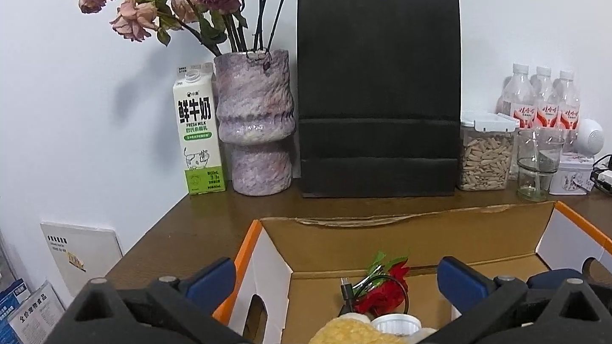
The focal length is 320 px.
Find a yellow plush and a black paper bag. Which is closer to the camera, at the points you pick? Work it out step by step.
Yellow plush: pixel (352, 332), depth ~ 17.2 cm
Black paper bag: pixel (378, 93), depth ~ 46.2 cm
Compare the depths: 17.2 < 46.2
Answer: yellow plush
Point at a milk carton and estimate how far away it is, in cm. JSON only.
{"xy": [197, 131], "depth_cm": 50.7}
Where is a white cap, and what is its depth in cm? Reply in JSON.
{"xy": [397, 322], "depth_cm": 20.3}
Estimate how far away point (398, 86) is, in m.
0.456
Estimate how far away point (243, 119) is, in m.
0.468
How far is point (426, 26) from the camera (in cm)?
41.9
